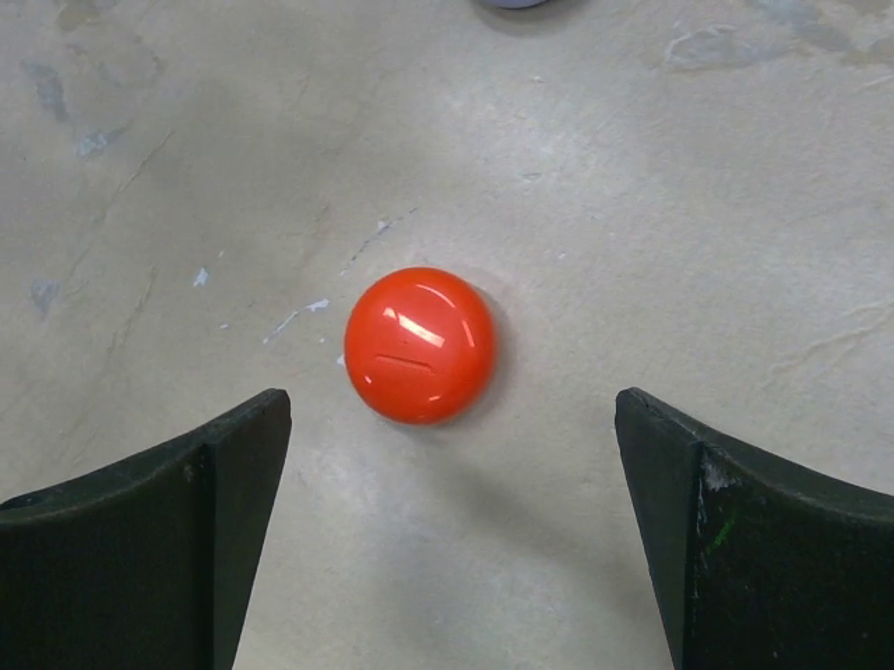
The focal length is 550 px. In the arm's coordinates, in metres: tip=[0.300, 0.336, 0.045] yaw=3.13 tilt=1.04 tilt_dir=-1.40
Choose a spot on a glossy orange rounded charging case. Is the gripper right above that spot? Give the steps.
Glossy orange rounded charging case: pixel (421, 335)
Going straight down, the gripper lands at: (469, 401)
Error right in the image ≈ -0.013 m
Error up in the image ≈ 0.020 m
Image right, in the arm's axes = (cos(yaw), sin(yaw)) = (cos(3.13), sin(3.13)) = (-1.000, 0.012)
Image up, in the arm's axes = (-sin(yaw), cos(yaw)) = (-0.012, -1.000)
Move = error right * image right + error up * image up = -0.013 * (-1.000, 0.012) + 0.020 * (-0.012, -1.000) = (0.013, -0.020) m
Goal = tip + move = (0.300, 0.336) + (0.013, -0.020) = (0.313, 0.316) m
Length of the move = sqrt(0.013^2 + (-0.020)^2) = 0.024 m
Lined up (within 0.02 m)? 0.024 >= 0.02, so no
